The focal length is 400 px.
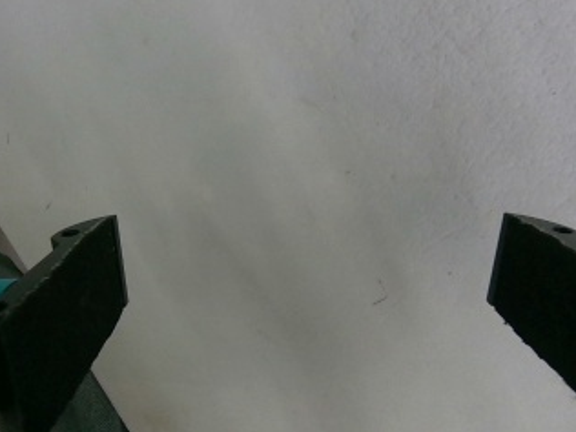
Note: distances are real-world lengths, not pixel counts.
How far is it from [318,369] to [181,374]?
46mm

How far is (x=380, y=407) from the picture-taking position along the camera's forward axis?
13.5cm

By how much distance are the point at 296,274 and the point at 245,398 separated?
0.155 ft

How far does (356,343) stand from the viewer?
13.1 cm

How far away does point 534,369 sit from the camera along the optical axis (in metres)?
0.13

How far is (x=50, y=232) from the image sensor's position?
0.407 feet

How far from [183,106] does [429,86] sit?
0.241 feet

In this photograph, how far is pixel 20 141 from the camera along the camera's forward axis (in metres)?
0.12

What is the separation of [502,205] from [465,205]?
0.036 feet

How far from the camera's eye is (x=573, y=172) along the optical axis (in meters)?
0.12

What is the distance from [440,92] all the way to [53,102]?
0.385ft

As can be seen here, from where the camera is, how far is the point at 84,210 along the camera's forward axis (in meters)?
0.12

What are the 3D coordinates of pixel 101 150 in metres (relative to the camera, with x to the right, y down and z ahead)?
(-0.058, -0.021, 0.120)

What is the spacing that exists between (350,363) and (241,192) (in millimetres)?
67

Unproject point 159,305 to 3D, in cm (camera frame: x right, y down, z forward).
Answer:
(-4.3, 2.9, 12.8)

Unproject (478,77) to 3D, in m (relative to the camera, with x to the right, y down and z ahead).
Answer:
(0.055, -0.041, 0.119)

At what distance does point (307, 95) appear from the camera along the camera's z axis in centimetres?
11.9

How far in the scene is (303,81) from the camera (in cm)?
11.8
